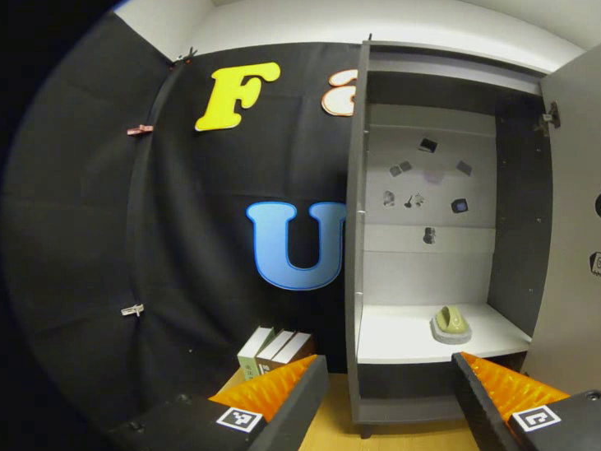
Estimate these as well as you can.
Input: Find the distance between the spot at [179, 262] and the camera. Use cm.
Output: Maybe 84.3 cm.
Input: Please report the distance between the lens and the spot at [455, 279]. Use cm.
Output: Its depth is about 60.5 cm.
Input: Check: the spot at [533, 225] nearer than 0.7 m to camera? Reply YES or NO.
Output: YES
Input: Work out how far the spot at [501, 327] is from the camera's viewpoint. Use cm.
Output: Roughly 40.5 cm from the viewpoint.
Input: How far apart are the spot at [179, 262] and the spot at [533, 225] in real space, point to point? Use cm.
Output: roughly 101.8 cm
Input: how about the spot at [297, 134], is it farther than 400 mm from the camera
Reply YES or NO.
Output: YES
